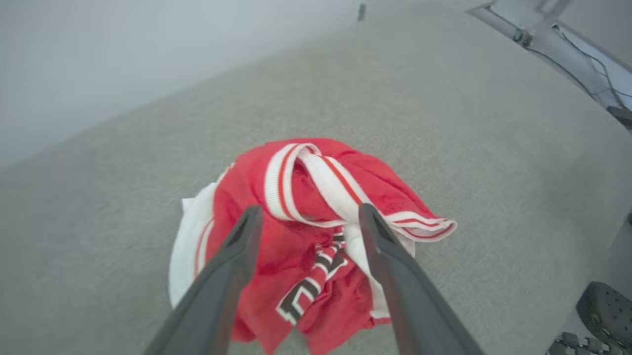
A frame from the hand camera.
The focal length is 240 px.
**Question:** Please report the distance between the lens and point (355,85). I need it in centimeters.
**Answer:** about 33.9 centimeters

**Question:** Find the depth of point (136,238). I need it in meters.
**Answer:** about 0.213 meters

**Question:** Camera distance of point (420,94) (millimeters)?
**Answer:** about 342 millimeters

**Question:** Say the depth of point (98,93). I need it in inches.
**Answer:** about 14.9 inches

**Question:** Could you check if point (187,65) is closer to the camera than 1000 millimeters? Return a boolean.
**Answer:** true

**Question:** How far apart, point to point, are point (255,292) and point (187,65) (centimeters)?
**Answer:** about 44.1 centimeters

